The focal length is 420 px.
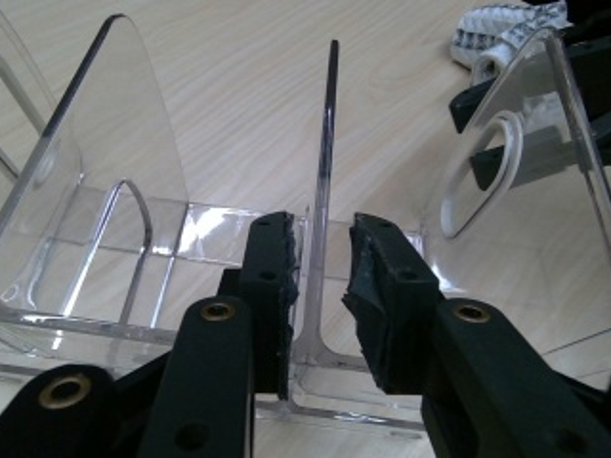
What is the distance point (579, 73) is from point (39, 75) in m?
0.377

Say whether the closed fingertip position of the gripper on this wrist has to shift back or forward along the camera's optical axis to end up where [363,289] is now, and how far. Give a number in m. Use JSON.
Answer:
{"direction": "back", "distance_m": 0.024}

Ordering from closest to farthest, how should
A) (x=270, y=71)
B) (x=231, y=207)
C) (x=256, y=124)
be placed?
(x=231, y=207), (x=256, y=124), (x=270, y=71)

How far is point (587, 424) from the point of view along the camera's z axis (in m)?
0.052

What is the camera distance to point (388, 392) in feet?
0.276

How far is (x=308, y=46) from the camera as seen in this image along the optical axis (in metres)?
0.373

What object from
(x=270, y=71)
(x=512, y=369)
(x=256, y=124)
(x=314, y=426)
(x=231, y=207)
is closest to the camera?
(x=512, y=369)

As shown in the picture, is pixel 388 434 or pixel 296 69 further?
pixel 296 69

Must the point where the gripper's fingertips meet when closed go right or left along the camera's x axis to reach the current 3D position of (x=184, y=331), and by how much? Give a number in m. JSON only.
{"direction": "left", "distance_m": 0.024}

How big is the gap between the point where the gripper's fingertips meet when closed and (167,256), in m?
0.165

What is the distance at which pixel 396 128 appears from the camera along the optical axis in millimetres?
327

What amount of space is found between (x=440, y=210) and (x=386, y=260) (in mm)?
191

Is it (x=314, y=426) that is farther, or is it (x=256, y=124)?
(x=256, y=124)

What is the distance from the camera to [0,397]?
20.2 centimetres

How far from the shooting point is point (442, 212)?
26.2cm

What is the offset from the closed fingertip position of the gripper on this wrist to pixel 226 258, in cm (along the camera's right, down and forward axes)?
(-5.4, 1.1, 14.2)

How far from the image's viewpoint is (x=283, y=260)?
86mm

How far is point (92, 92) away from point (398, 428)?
21.1cm

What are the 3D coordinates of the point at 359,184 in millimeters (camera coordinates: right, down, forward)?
(38, -32, 295)

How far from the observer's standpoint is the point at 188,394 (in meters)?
0.054

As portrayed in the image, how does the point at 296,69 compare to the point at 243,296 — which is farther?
the point at 296,69

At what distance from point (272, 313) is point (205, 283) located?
17.6cm

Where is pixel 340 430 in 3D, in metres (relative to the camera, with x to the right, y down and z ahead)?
(0.018, 0.102, 0.211)

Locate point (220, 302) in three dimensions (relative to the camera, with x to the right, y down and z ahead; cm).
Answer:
(-1.6, 1.3, 7.5)

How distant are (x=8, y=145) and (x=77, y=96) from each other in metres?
0.186

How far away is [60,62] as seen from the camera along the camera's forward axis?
0.338 metres
